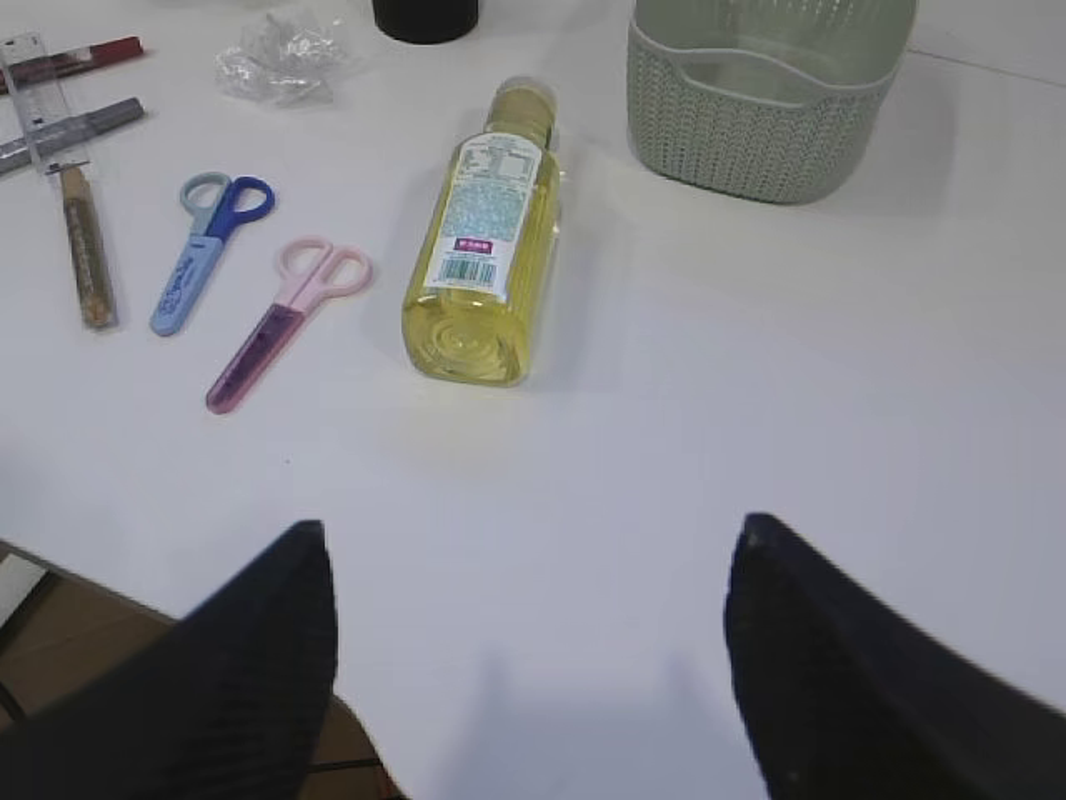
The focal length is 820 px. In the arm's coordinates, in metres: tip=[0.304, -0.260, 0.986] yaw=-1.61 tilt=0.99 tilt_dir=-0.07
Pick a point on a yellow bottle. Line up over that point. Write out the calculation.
Yellow bottle: at (480, 234)
Going straight down, the gripper lands at: (485, 756)
Offset right in the image ≈ -0.007 m
Offset up in the image ≈ 0.223 m
Image right, in the arm's axes = (cos(yaw), sin(yaw)) = (cos(-1.61), sin(-1.61)) = (-0.039, -0.999)
Image up, in the arm's axes = (-sin(yaw), cos(yaw)) = (0.999, -0.039)
Move = offset right × image right + offset up × image up = -0.007 × (-0.039, -0.999) + 0.223 × (0.999, -0.039) = (0.223, -0.002) m
Goal = tip + move = (0.304, -0.260) + (0.223, -0.002) = (0.527, -0.262) m
Distance to move = √(0.223² + (-0.002)²) = 0.223 m
Lined up to begin with (within 0.02 m)? 0.223 ≥ 0.02, so no
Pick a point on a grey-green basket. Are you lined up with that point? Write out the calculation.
Grey-green basket: at (767, 75)
Going straight down, the gripper lands at: (485, 756)
Offset right in the image ≈ 0.140 m
Offset up in the image ≈ 0.314 m
Image right, in the arm's axes = (cos(yaw), sin(yaw)) = (cos(-1.61), sin(-1.61)) = (-0.039, -0.999)
Image up, in the arm's axes = (-sin(yaw), cos(yaw)) = (0.999, -0.039)
Move = offset right × image right + offset up × image up = 0.140 × (-0.039, -0.999) + 0.314 × (0.999, -0.039) = (0.308, -0.152) m
Goal = tip + move = (0.304, -0.260) + (0.308, -0.152) = (0.612, -0.412) m
Distance to move = √(0.308² + (-0.152)²) = 0.343 m
Lined up (within 0.02 m)? 0.343 ≥ 0.02, so no
